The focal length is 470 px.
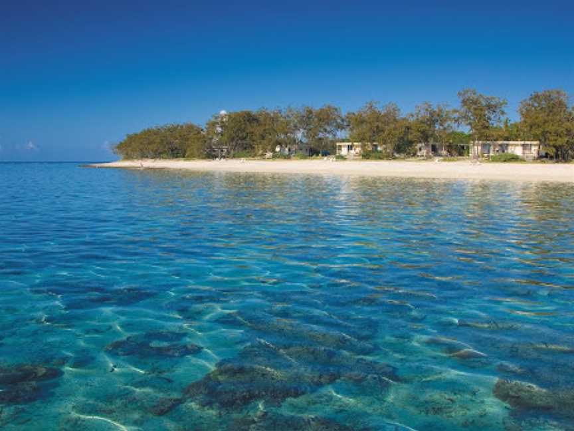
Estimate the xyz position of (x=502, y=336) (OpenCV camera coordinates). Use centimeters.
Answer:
(298, 168, 656)

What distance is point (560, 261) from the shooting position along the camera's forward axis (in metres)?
11.4

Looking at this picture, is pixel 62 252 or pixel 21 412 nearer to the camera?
pixel 21 412

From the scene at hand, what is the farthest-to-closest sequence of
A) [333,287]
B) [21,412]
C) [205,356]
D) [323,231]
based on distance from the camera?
[323,231], [333,287], [205,356], [21,412]

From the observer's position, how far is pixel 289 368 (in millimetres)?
5539

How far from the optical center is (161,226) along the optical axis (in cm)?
1723

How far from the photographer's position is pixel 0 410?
4.60 m

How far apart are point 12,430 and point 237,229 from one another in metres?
12.1

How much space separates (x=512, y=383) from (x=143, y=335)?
4.70 m

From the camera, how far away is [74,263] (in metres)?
11.2

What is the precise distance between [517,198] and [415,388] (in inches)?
1031

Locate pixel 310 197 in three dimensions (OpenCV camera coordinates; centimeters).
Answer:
(144, -107, 2889)

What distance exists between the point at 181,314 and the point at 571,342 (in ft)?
18.4

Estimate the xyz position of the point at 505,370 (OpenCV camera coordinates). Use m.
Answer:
(2.55, 1.80, 5.52)

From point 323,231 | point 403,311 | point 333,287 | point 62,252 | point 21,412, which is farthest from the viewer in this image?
point 323,231

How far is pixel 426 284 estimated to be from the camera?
364 inches

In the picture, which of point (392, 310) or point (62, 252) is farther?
point (62, 252)

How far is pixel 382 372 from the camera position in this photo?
5.50 metres

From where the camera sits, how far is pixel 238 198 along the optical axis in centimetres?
2852

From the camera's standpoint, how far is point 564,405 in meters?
4.69

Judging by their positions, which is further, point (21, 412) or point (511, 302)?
point (511, 302)

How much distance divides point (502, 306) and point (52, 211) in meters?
20.4

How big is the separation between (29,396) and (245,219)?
14.3 meters
